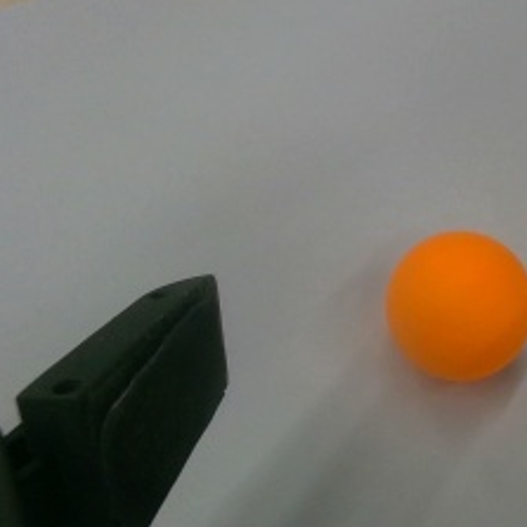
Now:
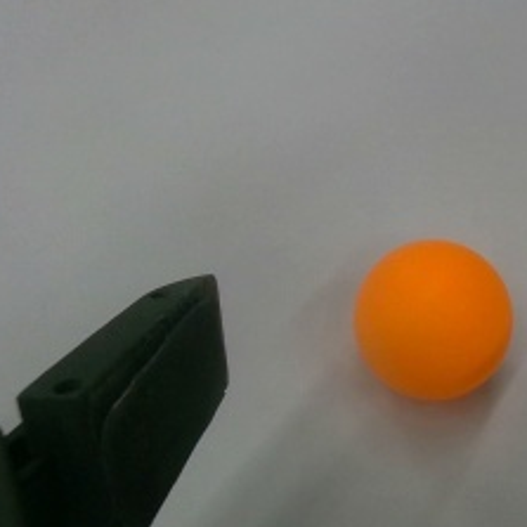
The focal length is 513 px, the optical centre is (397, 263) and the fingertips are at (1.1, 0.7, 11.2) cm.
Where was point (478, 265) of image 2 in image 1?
[503, 255]
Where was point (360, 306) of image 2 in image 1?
[392, 293]
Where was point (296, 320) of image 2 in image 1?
[323, 309]
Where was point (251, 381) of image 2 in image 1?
[279, 368]
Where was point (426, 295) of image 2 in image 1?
[454, 282]
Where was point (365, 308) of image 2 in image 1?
[396, 295]
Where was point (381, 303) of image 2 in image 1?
[412, 290]
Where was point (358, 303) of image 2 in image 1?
[389, 290]
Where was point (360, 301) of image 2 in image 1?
[392, 288]
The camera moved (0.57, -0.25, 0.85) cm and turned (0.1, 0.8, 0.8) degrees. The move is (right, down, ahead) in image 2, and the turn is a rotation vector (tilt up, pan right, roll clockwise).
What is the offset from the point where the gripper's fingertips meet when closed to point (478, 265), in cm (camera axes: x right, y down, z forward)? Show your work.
In image 1: (503, 255)
Lens distortion: small, but the point shifts too little to triangulate reliably
Depth ≈ 12.1 cm
Right of the camera = (x − centre x) × depth / focal length = (478 − 397) × 12.1 / 513 = 1.9 cm
Down from the camera = (y − centre y) × depth / focal length = (265 − 263) × 12.1 / 513 = 0.0 cm
Offset = (right, down, depth) − fingertips = (1.9, 0.0, 12.1) − (1.1, 0.7, 11.2) = (0.8, -0.7, 0.9) cm
If I closed now, would that point be between the fingertips? maybe
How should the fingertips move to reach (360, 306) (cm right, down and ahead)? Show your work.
In image 1: (392, 293)
Lens distortion: small
Corrected for the turn = (392, 293) rotated by (-0.1, -0.8, -0.8) degrees = (385, 294)
Disparity in x = 385 − 360 = 25 px
Pixels from centre = 385 − 397 = -12 px
Depth = (focal length × move right − pixels from centre × move ahead) / disparity = (513 × 0.57 − (-12) × 0.85) / 25 = (292.41 − (-10.2)) / 25 = 302.61 / 25 = 12.1 cm
Right of the camera = (x − centre x) × depth / focal length = (360 − 397) × 12.1 / 513 = -0.9 cm
Down from the camera = (y − centre y) × depth / focal length = (306 − 263) × 12.1 / 513 = 1.0 cm
Offset = (right, down, depth) − fingertips = (-0.9, 1.0, 12.1) − (1.1, 0.7, 11.2) = (-2.0, 0.3, 0.9) cm
If I closed now, would that point be between the fingertips? maybe
